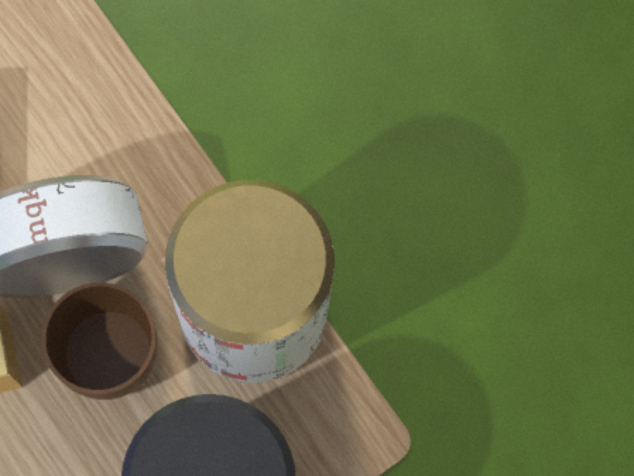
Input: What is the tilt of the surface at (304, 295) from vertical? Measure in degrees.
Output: around 89 deg
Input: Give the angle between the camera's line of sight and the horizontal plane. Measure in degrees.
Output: around 75 deg
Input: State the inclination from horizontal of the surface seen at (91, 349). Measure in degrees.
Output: around 0 deg
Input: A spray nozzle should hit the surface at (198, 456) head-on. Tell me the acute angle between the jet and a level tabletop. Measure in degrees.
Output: around 90 deg
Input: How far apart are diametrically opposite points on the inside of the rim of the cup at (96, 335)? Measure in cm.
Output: around 5 centimeters
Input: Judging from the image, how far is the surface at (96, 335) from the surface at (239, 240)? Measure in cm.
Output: around 13 centimeters
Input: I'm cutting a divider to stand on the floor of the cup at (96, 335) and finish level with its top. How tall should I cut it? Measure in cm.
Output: around 4 centimeters
